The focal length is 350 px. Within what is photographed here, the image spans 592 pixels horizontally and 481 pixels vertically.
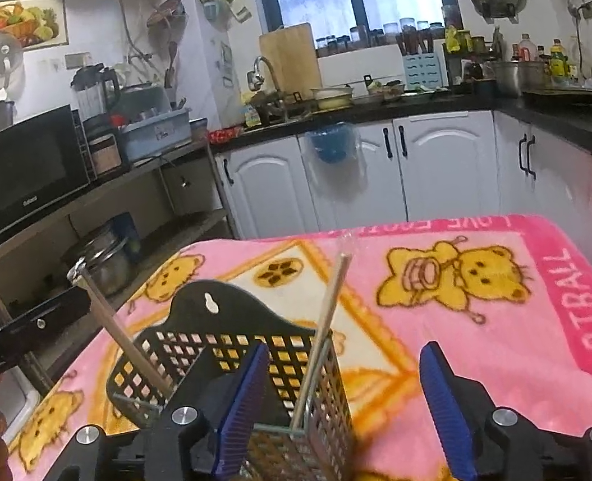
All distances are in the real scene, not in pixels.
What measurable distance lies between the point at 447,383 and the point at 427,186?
1.39m

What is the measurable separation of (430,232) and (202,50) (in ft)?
5.57

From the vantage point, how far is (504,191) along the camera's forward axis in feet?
3.83

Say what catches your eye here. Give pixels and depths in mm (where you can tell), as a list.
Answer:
- chopstick (322, 334): 209 mm
- caddy (292, 401)

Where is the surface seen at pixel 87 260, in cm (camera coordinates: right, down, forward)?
(-69.9, 5.1, 99.4)

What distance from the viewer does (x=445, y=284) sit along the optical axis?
42.3 cm

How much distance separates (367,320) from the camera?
0.40 m

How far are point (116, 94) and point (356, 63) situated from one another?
1.25 metres

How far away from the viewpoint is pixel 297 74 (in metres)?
1.80

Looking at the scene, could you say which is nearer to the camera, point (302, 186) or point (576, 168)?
point (576, 168)

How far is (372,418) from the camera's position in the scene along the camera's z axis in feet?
0.89

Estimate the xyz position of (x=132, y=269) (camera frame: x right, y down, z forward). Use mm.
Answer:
(-598, 96, 1154)

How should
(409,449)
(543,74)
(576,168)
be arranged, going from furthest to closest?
(543,74) > (576,168) > (409,449)

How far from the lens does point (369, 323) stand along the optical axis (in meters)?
0.40

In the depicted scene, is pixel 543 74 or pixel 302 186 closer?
pixel 543 74

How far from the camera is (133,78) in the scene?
5.059 ft

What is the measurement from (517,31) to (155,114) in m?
1.83

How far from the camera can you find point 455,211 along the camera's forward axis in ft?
4.45
